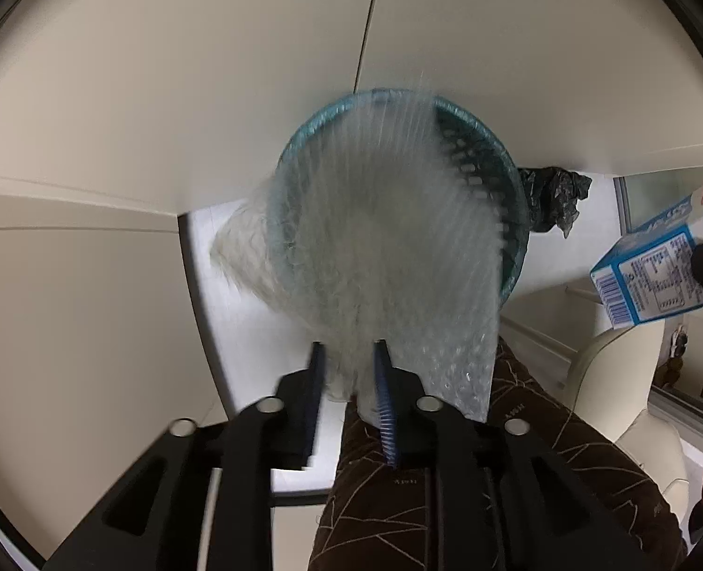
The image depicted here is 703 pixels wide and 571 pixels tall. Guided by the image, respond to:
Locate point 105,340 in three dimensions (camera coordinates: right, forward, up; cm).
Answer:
(-38.6, 32.5, -8.8)

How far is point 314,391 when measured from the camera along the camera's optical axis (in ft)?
0.301

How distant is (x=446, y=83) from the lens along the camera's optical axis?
0.228m

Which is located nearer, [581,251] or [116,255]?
[116,255]

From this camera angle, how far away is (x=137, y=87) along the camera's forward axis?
0.419 ft

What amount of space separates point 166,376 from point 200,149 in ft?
1.469

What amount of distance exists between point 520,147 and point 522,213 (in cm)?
32.1

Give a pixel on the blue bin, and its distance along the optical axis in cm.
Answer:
(499, 163), 27.4 cm

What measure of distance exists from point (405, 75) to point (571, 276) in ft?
3.371

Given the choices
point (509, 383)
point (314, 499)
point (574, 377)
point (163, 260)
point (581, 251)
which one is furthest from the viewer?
point (314, 499)

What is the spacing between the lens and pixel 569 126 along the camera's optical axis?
32.2 cm

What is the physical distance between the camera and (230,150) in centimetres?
32.4

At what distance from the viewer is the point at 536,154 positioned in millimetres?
526

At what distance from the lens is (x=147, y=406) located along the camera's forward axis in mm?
394

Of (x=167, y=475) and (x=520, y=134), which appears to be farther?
(x=520, y=134)

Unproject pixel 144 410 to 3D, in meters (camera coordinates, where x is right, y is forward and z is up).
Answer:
(-0.369, 0.382, -0.226)

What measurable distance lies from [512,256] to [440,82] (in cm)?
20.7

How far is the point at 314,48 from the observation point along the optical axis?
15.5 centimetres
